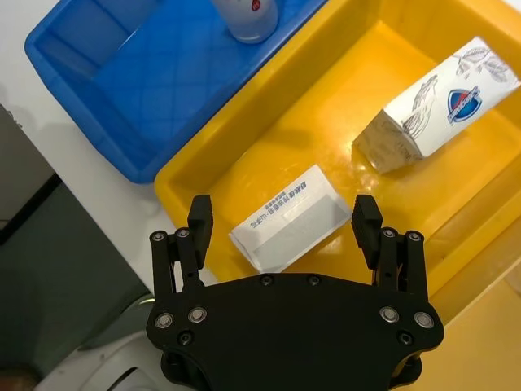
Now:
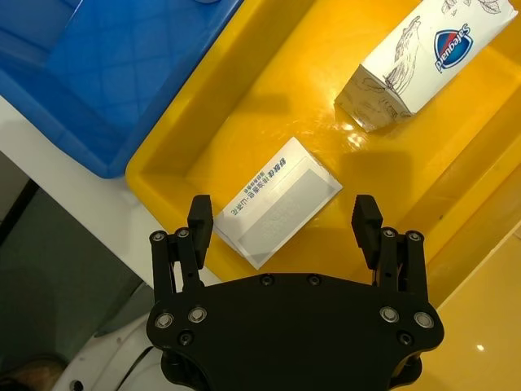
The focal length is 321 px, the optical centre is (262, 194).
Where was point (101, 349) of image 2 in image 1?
[83, 363]
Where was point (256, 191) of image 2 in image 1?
[276, 208]
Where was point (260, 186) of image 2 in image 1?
[281, 204]
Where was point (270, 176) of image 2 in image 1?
[291, 196]
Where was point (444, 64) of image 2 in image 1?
[455, 118]
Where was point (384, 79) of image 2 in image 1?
[402, 124]
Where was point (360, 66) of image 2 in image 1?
[381, 110]
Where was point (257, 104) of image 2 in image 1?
[281, 136]
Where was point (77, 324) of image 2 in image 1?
[61, 336]
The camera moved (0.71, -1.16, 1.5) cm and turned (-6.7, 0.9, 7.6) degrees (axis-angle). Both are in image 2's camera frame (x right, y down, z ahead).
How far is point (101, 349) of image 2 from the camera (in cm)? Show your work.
Same point in image 1: (83, 363)
Lens distortion: small
Corrected for the turn = (83, 363) rotated by (6.7, -0.9, -7.6) degrees = (107, 340)
Shift in y = 340 - 349 = -9 px, too small to triangulate
Estimated depth ~ 77.7 cm
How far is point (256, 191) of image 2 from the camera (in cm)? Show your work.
Same point in image 1: (276, 208)
Lens distortion: small
Corrected for the turn = (276, 208) rotated by (6.7, -0.9, -7.6) degrees = (270, 169)
Shift in y = 169 - 191 = -22 px
Pixels from centre = 169 - 194 = -25 px
Depth = (focal length * move down - pixels from centre * move ahead) / shift = (321 * (-1.16) - (-25) * 1.5) / (-22) = (-372.36 - (-37.5)) / (-22) = -334.86 / (-22) = 15.2 cm
